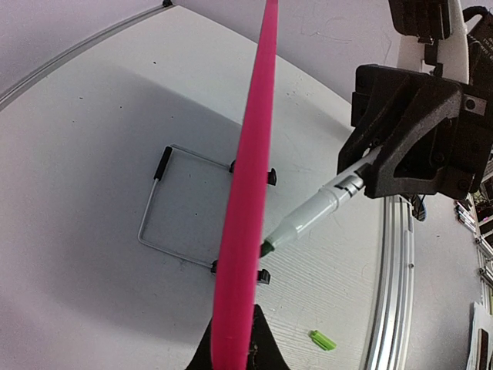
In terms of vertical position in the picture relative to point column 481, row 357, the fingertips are further up.
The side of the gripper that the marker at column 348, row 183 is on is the right.
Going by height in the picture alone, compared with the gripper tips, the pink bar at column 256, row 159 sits higher.
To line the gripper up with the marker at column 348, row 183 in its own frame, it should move 0.039 m right and 0.048 m up.
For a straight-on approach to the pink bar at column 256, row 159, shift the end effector 0.003 m right and 0.069 m up.
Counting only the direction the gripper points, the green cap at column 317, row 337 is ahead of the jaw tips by 0.122 m.
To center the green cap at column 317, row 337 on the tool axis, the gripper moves 0.106 m right and 0.238 m down.
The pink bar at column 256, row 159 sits 0.050 m from the camera.
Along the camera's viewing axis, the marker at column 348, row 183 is 0.089 m out.
